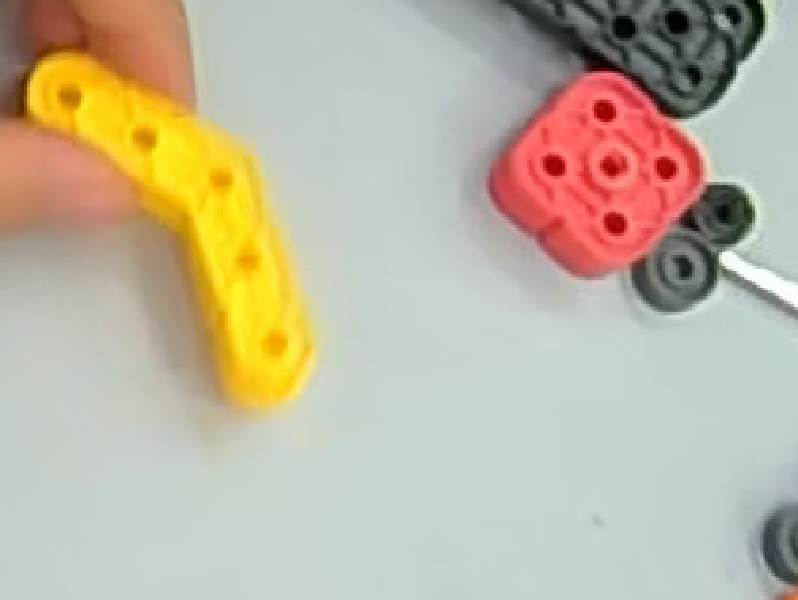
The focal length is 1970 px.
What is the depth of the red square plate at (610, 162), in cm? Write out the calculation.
Endpoints: (667, 116), (539, 250)
True size: about 2.9 cm
Size in the image = sqrt((667 - 539)^2 + (250 - 116)^2) = 185 px
Depth = focal length * true size / size in the image = 1970 * 2.9 / 185 = 30.9 cm
